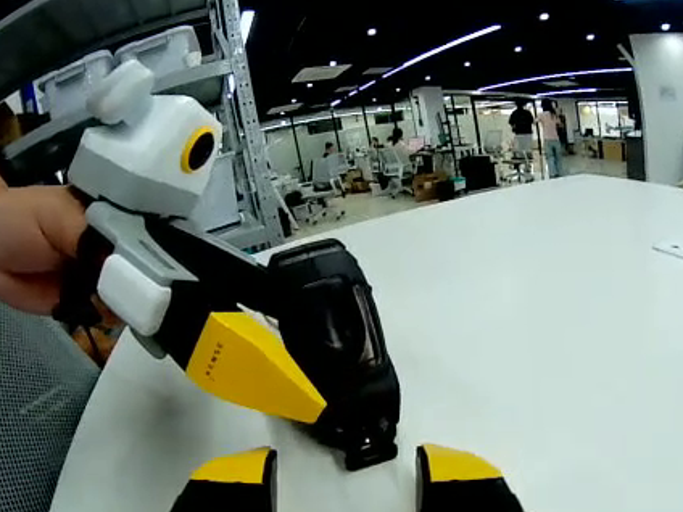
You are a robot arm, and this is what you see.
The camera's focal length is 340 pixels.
For the spot at pixel (x=398, y=110) and the spot at pixel (x=434, y=369), whose distance to the camera is larger?
A. the spot at pixel (x=434, y=369) B. the spot at pixel (x=398, y=110)
Answer:
B. the spot at pixel (x=398, y=110)
Next: the spot at pixel (x=456, y=456) or the spot at pixel (x=145, y=414), which is closer to the camera?
A. the spot at pixel (x=456, y=456) B. the spot at pixel (x=145, y=414)
Answer:
A. the spot at pixel (x=456, y=456)
the spot at pixel (x=107, y=97) or the spot at pixel (x=450, y=169) nearer to camera
A. the spot at pixel (x=107, y=97) B. the spot at pixel (x=450, y=169)
Answer:
A. the spot at pixel (x=107, y=97)
Along the viewing direction, how far away is the spot at pixel (x=216, y=200)?
A. 114 cm B. 223 cm
Answer:
A. 114 cm
What is the direct line distance between the spot at pixel (x=107, y=97) and the spot at pixel (x=398, y=110)?
A. 622 cm B. 1138 cm
Answer:
A. 622 cm
So how far is the spot at pixel (x=145, y=414) from the spot at pixel (x=434, y=369)?
A. 5 cm B. 20 cm C. 10 cm D. 3 cm
Answer:
B. 20 cm
